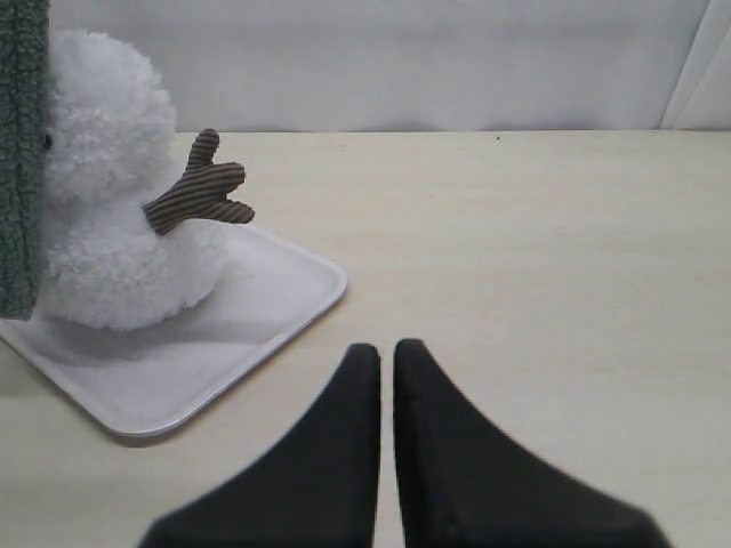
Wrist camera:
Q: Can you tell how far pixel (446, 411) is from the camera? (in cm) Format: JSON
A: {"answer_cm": 8.5}
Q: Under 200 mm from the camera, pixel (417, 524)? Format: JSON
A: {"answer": true}
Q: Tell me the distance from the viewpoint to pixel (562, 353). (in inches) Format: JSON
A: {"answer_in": 14.8}
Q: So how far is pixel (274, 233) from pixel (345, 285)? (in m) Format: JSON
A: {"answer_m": 0.105}
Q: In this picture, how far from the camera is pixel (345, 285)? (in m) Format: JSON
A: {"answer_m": 0.423}
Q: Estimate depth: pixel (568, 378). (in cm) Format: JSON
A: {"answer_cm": 35.7}
